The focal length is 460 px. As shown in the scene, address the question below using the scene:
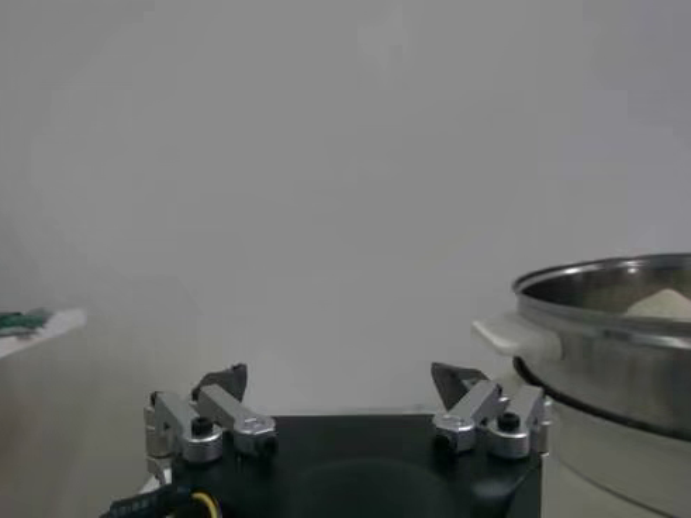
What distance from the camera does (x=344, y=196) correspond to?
2.217 ft

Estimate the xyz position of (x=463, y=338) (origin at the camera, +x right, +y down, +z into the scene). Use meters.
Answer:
(0.173, 0.117, 0.692)

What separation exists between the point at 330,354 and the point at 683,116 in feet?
1.915

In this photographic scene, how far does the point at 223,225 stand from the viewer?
27.14 inches

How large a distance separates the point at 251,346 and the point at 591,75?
61.6cm

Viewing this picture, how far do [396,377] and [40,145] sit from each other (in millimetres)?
659

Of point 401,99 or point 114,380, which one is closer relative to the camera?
point 401,99

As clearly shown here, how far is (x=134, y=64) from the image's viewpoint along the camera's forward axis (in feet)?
2.200

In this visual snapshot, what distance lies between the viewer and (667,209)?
2.155 ft

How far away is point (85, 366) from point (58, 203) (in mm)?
266

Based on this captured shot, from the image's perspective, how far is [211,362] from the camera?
71.4 cm

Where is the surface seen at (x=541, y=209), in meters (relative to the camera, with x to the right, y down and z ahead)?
(0.273, -0.070, 0.664)

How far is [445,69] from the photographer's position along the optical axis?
25.59 inches

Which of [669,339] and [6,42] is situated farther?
[6,42]

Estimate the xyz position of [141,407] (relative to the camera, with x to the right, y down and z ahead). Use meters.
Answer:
(-0.333, 0.241, 0.728)

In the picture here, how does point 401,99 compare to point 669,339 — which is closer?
point 669,339

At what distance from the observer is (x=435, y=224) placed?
674mm

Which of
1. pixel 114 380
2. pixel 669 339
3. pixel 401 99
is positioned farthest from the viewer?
pixel 114 380

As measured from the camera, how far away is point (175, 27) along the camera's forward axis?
0.662 metres

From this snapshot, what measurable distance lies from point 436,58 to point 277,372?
1.680 feet

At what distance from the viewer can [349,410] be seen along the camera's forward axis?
71.4cm

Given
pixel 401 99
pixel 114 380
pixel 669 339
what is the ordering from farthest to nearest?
pixel 114 380, pixel 401 99, pixel 669 339

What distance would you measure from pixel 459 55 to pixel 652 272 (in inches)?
14.42
